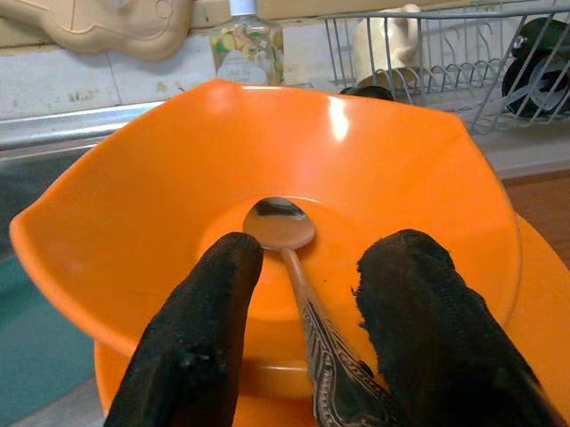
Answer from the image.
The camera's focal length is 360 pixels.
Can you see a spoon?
Yes.

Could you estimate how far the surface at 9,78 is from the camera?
Around 47.7 cm.

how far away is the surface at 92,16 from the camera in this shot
Close to 44.3 cm.

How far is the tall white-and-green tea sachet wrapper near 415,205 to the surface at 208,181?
The camera can't see the tall white-and-green tea sachet wrapper from here.

